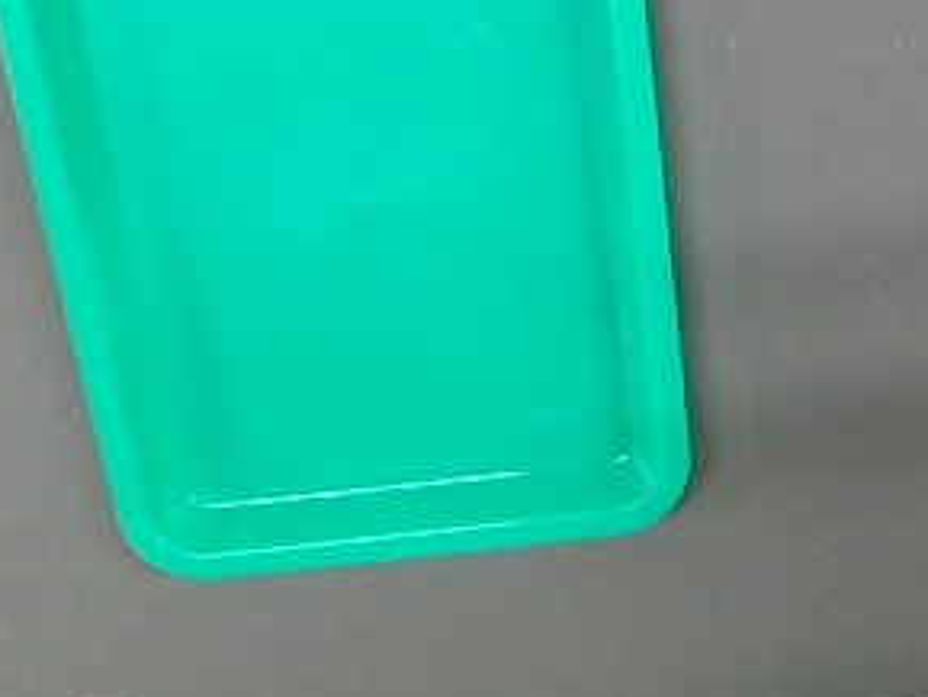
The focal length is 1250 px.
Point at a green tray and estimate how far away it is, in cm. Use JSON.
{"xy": [361, 178], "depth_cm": 55.1}
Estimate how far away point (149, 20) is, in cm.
53.0
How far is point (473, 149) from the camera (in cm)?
54.7
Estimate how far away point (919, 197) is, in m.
0.557
